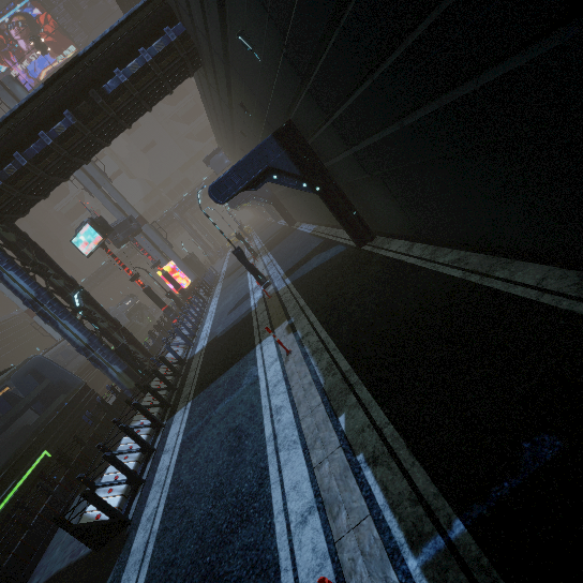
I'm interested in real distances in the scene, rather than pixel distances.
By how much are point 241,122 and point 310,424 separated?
18.5 m

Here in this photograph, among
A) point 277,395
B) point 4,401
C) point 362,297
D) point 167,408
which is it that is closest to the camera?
point 277,395

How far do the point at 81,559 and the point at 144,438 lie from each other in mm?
3088

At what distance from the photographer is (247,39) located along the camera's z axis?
9.66 meters

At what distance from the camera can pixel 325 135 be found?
9.38 meters

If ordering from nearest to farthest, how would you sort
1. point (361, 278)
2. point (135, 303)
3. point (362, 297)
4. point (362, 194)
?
point (362, 297) < point (361, 278) < point (362, 194) < point (135, 303)

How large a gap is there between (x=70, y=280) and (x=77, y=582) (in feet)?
46.5

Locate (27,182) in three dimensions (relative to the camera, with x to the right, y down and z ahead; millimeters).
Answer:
(-11394, -4705, 14886)

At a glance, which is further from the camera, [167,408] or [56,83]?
[56,83]

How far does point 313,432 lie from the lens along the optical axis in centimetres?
610

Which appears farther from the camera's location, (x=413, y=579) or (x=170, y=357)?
(x=170, y=357)

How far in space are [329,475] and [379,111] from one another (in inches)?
244

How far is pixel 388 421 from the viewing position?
5.15 m

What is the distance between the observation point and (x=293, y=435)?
6496mm

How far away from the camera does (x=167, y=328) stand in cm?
2754

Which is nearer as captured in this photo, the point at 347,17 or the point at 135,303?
the point at 347,17

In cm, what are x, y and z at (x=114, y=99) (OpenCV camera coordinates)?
(-749, -815, 1439)

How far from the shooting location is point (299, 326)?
413 inches

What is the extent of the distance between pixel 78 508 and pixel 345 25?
14312 mm

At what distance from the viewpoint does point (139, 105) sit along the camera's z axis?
15.4 meters

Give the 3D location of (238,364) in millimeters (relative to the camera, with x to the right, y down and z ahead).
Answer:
(-1731, 2407, 11400)

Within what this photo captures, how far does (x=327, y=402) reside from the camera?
659cm

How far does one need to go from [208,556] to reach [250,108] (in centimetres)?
1609
